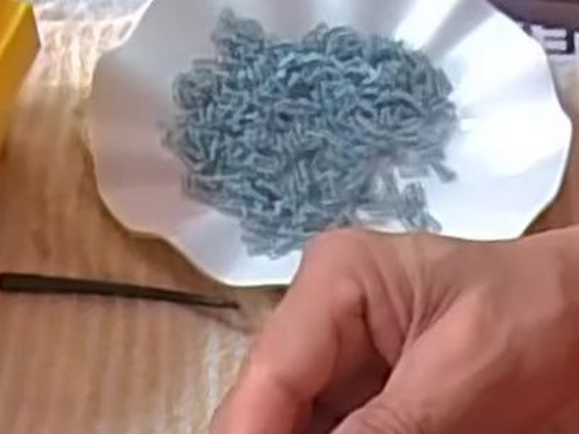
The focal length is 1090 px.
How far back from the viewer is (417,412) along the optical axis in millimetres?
291

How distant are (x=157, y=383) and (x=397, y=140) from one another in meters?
0.143

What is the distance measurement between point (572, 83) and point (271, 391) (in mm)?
254

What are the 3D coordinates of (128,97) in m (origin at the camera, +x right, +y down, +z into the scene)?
(-0.063, -0.047, 0.438)

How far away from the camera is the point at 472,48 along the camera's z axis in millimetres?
471

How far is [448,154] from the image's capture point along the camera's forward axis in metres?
0.443

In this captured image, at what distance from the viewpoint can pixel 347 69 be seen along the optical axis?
1.514 ft

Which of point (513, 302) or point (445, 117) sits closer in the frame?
point (513, 302)

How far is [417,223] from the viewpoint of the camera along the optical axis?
418 millimetres

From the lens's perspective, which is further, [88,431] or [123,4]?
[123,4]

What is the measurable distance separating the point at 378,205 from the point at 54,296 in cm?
12.5

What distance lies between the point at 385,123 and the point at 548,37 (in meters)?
0.105

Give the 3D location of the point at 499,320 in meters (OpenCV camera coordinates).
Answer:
(0.059, 0.029, 0.305)

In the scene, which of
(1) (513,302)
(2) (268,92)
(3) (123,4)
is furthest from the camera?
(3) (123,4)

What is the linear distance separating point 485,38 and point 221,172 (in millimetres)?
136

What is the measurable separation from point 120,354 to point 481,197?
0.148 m

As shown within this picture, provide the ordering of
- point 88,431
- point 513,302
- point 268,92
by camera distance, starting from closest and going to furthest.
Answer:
point 513,302 → point 88,431 → point 268,92

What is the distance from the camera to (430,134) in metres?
0.449

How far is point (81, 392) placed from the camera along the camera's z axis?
0.373 m

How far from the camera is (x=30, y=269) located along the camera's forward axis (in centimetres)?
40.5

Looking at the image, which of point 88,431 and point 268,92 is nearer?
point 88,431

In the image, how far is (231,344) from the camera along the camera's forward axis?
37.7cm

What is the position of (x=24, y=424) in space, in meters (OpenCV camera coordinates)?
(-0.085, 0.067, 0.363)
